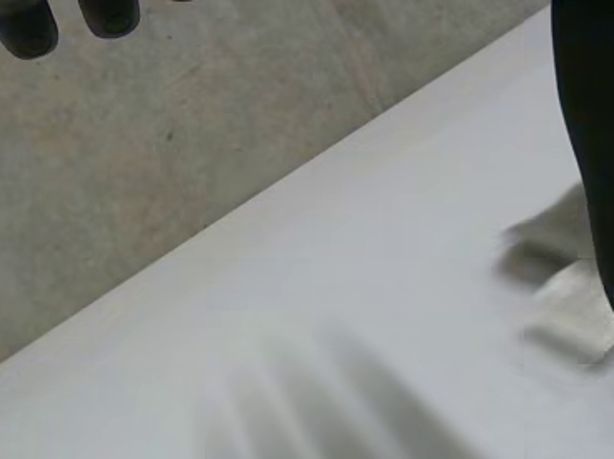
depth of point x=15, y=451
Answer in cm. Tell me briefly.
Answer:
From where the picture was taken, point x=15, y=451 is about 44.1 cm away.
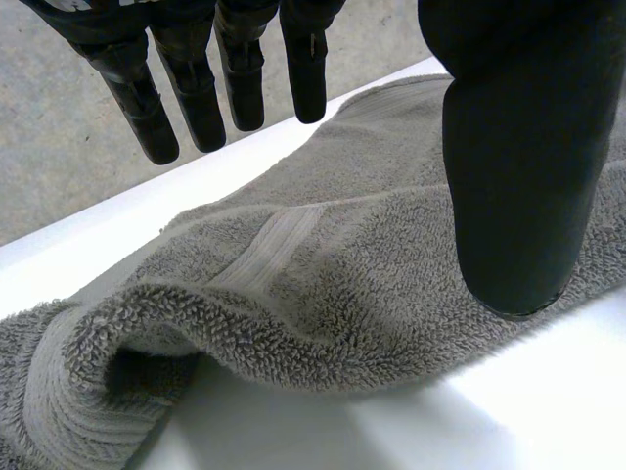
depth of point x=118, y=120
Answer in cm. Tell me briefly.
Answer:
From where the picture was taken, point x=118, y=120 is about 62.6 cm away.
